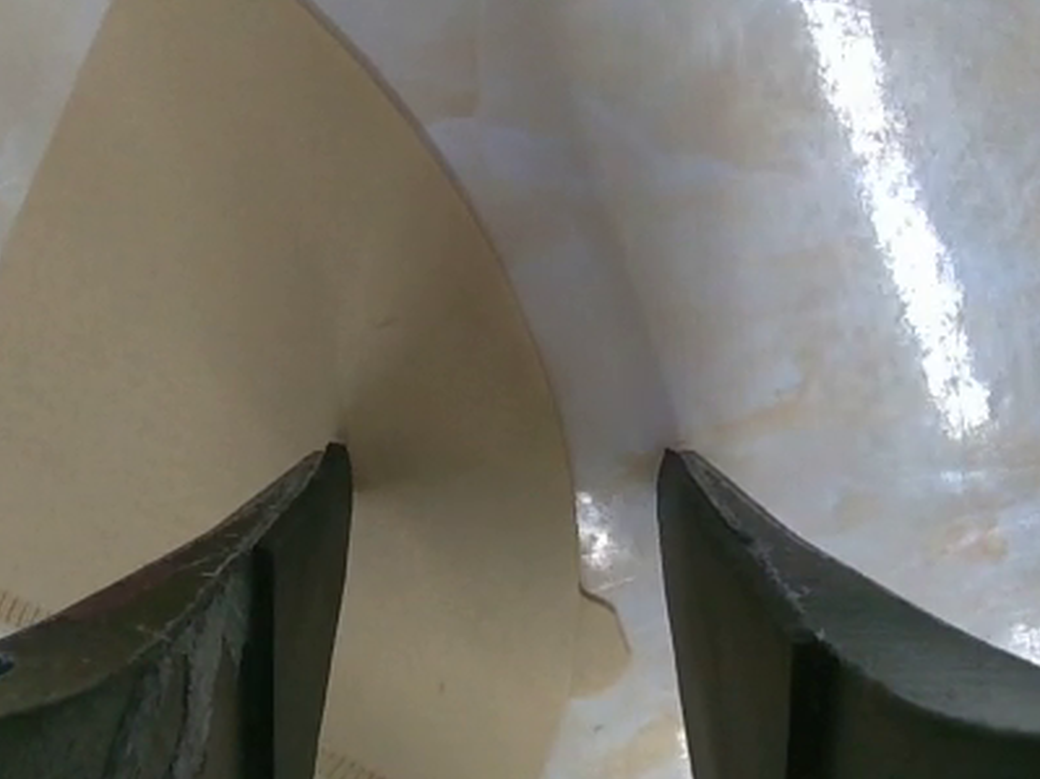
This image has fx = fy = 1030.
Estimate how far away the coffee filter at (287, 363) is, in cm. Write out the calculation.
True span ~ 9.1 cm
Edge pixels: (13, 226), (575, 507)
Span in pixels = sqrt((575 - 13)**2 + (507 - 226)**2) = 628 px
Distance from the camera = focal length * true span / span in pixels = 1030 * 9.1 / 628 = 14.9 cm
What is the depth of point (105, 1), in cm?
13.2
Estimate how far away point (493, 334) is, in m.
0.145
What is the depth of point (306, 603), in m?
0.115
